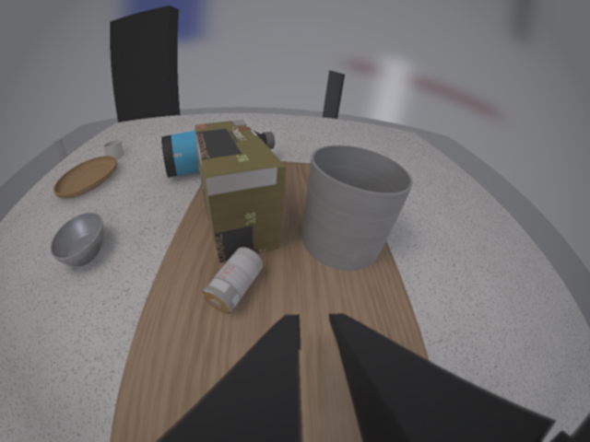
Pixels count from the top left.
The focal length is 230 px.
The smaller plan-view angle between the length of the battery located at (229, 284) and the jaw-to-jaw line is 67°.
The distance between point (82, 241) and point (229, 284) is 0.200 m.
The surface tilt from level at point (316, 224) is 88°.
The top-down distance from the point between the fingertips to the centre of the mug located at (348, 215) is 0.125 m.
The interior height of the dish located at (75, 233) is 0.022 m.
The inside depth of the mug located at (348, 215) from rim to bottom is 0.083 m.
